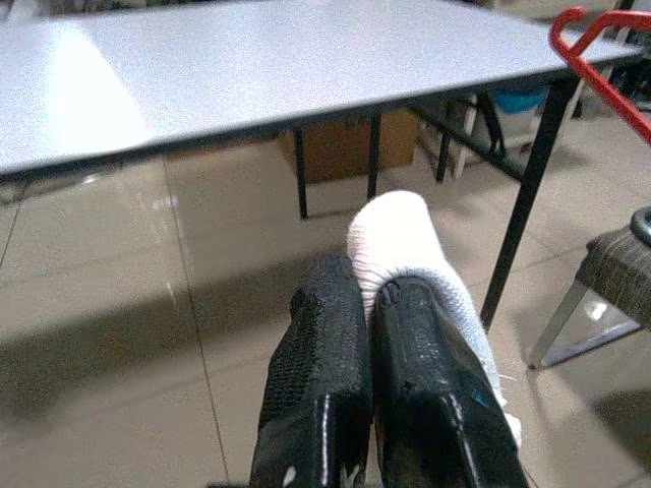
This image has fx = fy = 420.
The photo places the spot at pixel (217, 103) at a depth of 46.1 centimeters.
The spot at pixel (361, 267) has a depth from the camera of 8.5 centimeters.
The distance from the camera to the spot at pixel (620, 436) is 89.7 centimeters.
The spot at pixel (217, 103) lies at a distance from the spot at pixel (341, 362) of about 45.4 centimeters.
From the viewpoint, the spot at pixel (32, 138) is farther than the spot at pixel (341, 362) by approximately 34.1 centimeters.
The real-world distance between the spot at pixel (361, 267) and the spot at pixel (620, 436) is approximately 110.2 centimeters.
